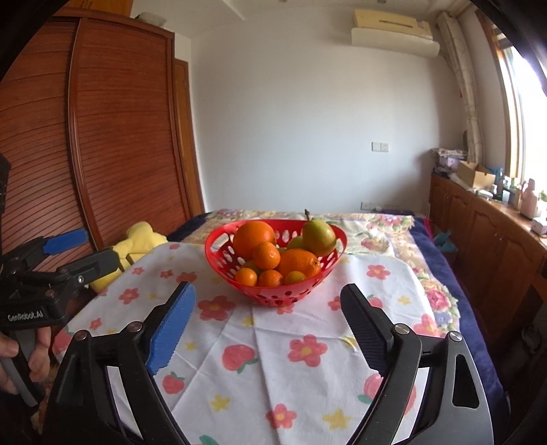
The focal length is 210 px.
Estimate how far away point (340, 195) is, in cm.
201.2
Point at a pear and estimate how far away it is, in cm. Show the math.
Location: (318, 235)
Edges: (302, 227), (334, 247)
Size in the image = √((334 - 302)² + (247 - 227)²) = 38 px
Real size ≈ 6.6 cm
Depth = focal length × real size / size in the image = 210 × 6.6 / 38 = 36.5 cm
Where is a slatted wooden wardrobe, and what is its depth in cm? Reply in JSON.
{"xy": [111, 182], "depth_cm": 76.6}
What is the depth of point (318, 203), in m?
2.115
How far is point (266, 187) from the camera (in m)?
2.205
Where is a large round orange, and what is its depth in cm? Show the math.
Location: (251, 233)
Edges: (234, 249), (270, 226)
Size in the image = √((270 - 234)² + (249 - 226)²) = 43 px
Real size ≈ 8.0 cm
Depth = focal length × real size / size in the image = 210 × 8.0 / 43 = 39.1 cm
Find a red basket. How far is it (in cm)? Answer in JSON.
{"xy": [223, 260], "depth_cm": 38.9}
